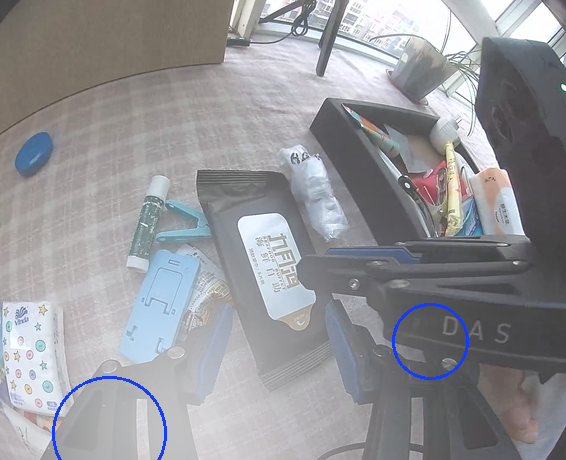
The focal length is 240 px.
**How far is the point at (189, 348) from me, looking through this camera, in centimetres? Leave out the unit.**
7.7

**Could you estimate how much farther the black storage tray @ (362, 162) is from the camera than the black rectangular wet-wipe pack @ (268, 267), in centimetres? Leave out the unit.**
5.8

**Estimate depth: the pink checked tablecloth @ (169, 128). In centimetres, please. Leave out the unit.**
19.0

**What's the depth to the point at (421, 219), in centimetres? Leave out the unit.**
18.9

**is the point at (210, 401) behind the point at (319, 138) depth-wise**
no

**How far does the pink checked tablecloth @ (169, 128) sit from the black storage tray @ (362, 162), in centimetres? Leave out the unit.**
18.4

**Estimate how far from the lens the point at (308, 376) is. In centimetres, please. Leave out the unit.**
14.9

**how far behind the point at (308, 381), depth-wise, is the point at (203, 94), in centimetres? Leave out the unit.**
7.4

